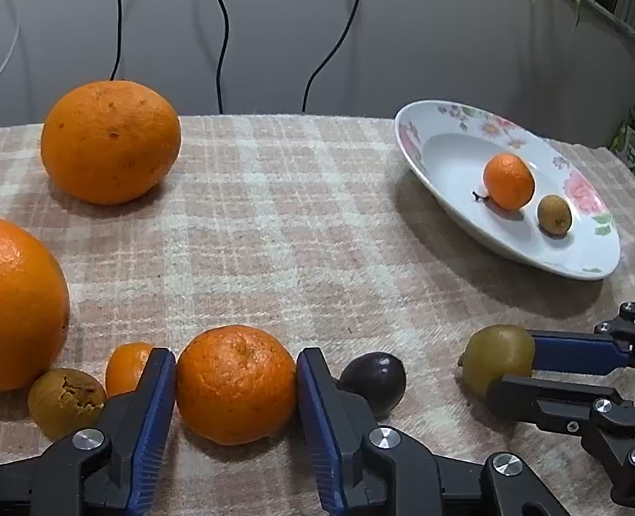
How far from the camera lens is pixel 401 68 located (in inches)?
19.44

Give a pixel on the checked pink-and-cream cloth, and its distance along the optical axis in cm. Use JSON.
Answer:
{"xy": [279, 236], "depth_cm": 20.4}

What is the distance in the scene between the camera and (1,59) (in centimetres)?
31.1

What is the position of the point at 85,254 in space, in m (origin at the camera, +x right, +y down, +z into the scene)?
(-0.104, -0.001, 0.168)

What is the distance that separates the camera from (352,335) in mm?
174

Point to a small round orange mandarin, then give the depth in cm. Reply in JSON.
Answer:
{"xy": [236, 394], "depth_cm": 10.9}

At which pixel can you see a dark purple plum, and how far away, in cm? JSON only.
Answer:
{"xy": [374, 380], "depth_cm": 14.1}

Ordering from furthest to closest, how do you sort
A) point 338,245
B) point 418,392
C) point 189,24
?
point 189,24
point 338,245
point 418,392

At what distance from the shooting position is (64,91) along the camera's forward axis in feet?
1.22

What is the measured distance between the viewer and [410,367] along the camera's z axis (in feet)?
0.55

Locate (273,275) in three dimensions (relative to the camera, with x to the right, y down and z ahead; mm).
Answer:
(-20, 8, 186)

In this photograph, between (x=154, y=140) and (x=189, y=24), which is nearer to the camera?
(x=154, y=140)

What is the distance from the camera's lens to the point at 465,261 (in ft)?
0.74

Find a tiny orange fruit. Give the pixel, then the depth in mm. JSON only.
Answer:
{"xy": [126, 367], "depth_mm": 120}

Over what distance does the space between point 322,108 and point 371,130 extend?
0.730ft

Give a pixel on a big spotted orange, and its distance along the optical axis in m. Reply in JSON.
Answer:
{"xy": [110, 142], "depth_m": 0.165}

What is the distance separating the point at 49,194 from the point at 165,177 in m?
0.07

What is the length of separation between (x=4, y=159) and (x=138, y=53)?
0.24 m

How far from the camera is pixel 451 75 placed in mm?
522

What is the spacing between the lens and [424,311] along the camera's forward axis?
194 millimetres

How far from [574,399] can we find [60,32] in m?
0.49

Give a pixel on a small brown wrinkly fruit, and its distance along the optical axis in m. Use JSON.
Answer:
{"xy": [65, 403], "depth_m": 0.105}

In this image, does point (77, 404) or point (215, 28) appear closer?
point (77, 404)
